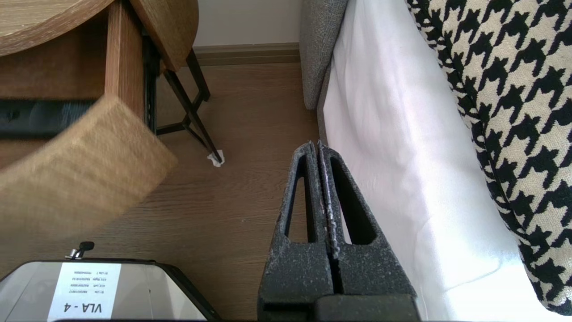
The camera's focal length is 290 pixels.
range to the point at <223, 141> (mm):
917
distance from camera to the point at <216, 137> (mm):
921
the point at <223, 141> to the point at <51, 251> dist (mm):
578
